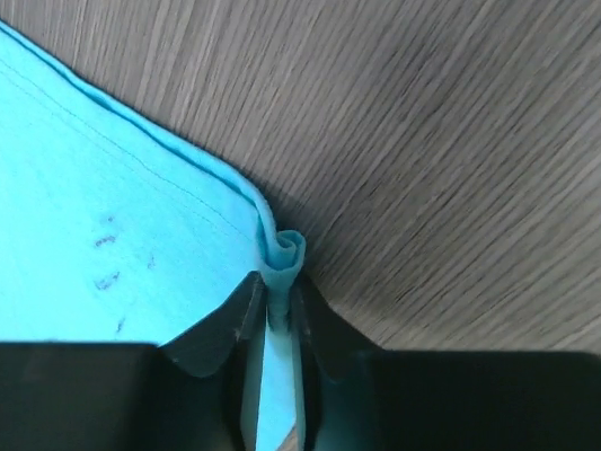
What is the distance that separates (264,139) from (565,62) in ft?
0.268

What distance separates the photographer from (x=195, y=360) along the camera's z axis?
75 millimetres

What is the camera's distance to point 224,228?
0.522 feet

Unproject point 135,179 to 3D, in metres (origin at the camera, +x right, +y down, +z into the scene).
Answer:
(-0.065, -0.018, 0.172)

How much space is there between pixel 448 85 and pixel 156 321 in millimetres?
155

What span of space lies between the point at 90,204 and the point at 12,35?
0.075 metres

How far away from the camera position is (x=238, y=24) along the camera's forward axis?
13.1 centimetres

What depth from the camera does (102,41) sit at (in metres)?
0.158

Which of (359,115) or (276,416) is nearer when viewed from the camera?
(359,115)

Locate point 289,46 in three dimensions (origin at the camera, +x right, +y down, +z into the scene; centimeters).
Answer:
(-0.3, -5.1, 12.6)

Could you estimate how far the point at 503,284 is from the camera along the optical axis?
0.121 m

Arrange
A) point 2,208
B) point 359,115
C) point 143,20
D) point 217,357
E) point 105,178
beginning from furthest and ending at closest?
point 2,208 > point 105,178 > point 143,20 > point 359,115 > point 217,357

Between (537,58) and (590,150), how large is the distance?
24 millimetres

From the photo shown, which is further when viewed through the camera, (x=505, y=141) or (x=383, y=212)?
(x=383, y=212)

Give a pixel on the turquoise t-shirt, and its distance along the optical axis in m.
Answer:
[35, 187], 0.207 m

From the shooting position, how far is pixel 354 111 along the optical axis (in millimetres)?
124

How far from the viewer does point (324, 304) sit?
11.3 cm

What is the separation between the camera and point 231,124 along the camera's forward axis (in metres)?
0.144
